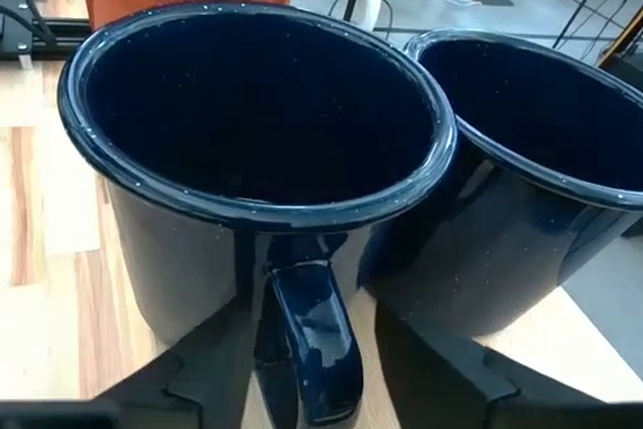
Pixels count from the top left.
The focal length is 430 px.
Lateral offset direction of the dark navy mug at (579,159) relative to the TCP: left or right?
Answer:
right
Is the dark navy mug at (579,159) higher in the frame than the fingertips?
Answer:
yes
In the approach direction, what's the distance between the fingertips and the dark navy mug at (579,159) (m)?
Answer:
0.074
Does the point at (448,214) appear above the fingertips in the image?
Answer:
yes
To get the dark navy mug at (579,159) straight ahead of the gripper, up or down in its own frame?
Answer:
up
